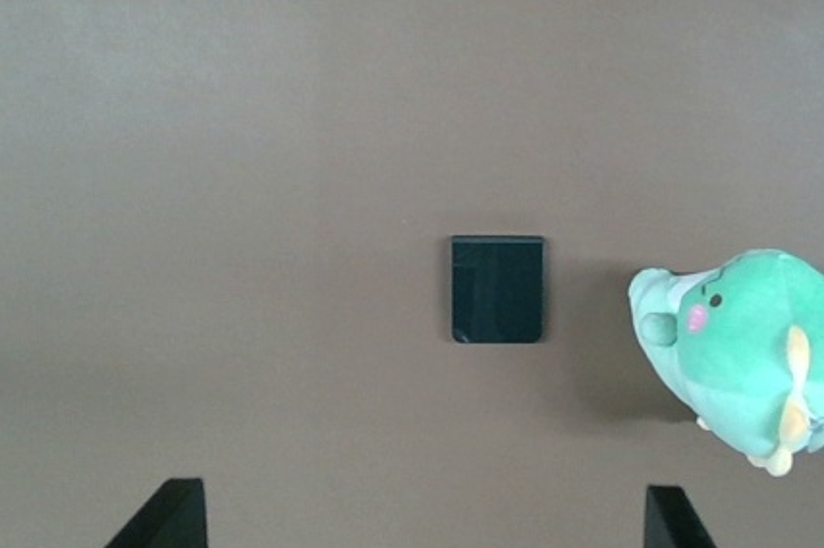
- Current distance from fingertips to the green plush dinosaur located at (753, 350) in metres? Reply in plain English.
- The green plush dinosaur located at (753, 350) sits 0.307 meters from the gripper's fingertips.
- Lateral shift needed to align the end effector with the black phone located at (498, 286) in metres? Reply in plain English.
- The side-to-side move that centers the gripper on the black phone located at (498, 286) is 0.028 meters right.
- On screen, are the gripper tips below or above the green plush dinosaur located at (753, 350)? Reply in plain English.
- In the picture, the gripper tips are below the green plush dinosaur located at (753, 350).
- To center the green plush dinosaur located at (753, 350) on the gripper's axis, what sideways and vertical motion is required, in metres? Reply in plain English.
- To center the green plush dinosaur located at (753, 350) on the tool axis, the gripper moves 0.167 meters right and 0.038 meters down.
